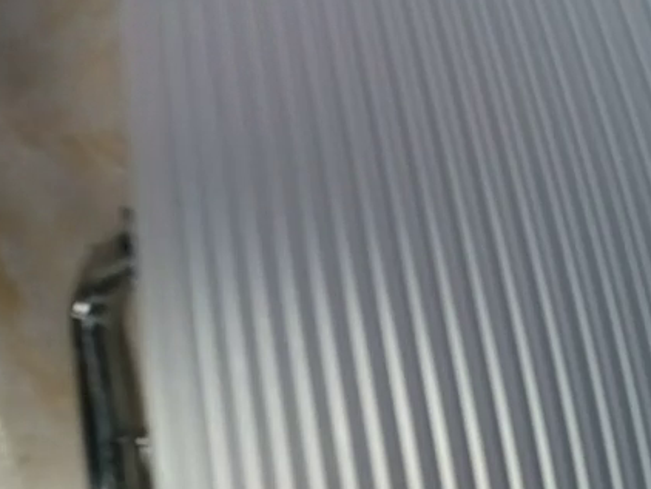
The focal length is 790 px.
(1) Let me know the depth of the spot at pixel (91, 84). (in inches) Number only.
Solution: 8.7
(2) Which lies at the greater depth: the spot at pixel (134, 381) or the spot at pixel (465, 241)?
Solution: spot at pixel (134, 381)
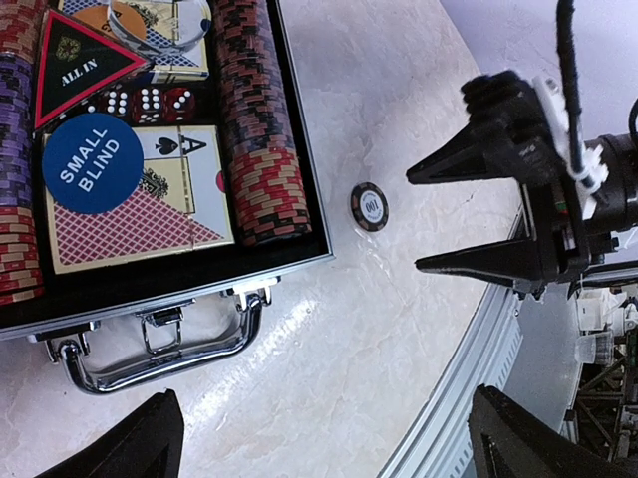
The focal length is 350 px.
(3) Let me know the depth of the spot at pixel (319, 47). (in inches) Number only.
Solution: 10.7
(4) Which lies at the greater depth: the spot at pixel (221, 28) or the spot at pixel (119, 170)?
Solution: spot at pixel (221, 28)
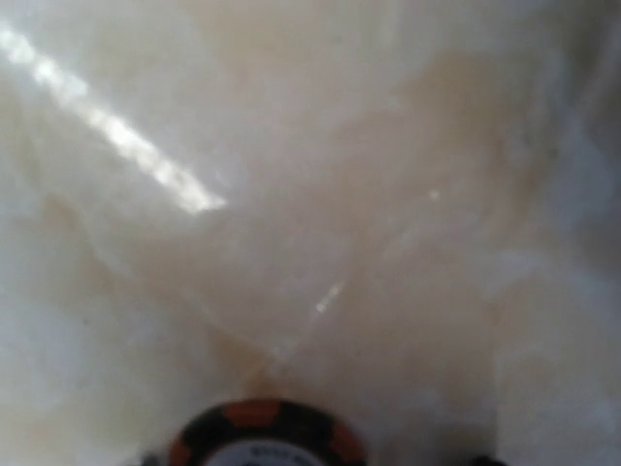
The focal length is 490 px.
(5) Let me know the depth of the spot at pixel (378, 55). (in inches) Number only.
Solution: 2.6
